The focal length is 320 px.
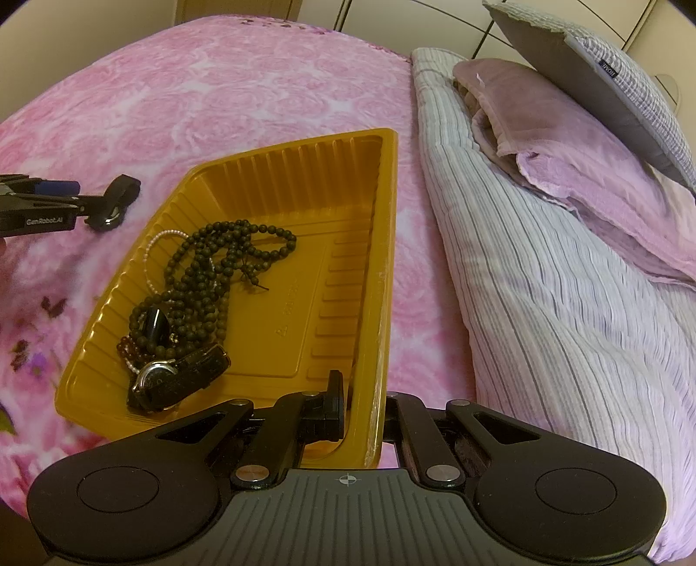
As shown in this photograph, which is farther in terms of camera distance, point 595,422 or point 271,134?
point 271,134

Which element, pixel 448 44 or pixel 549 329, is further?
pixel 448 44

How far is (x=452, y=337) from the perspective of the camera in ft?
1.053

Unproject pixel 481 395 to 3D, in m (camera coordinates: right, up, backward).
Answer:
(0.117, -0.083, -0.260)

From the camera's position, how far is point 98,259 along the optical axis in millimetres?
244

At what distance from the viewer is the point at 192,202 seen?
0.281 meters

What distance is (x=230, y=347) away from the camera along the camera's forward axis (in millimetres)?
219

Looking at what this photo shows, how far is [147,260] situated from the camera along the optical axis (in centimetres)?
22.8

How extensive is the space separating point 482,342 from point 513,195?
0.600ft

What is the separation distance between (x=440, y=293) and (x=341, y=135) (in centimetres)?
19.9

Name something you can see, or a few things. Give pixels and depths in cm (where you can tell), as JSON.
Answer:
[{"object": "mauve pillow", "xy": [565, 165], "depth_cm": 31.9}, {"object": "striped grey quilt", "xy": [543, 304], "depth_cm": 24.1}, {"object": "grey pillow", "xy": [600, 73]}, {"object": "loose watch", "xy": [117, 204], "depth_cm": 26.6}]

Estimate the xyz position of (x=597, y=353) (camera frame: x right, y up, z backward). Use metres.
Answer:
(0.202, -0.043, -0.202)

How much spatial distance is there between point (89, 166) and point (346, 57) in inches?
31.16

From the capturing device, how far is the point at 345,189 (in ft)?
0.926

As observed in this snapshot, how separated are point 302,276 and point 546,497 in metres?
0.225

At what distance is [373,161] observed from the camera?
26.0 centimetres

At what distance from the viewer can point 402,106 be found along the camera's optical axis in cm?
63.9

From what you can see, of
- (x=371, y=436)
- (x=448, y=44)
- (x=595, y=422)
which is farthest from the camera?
(x=448, y=44)
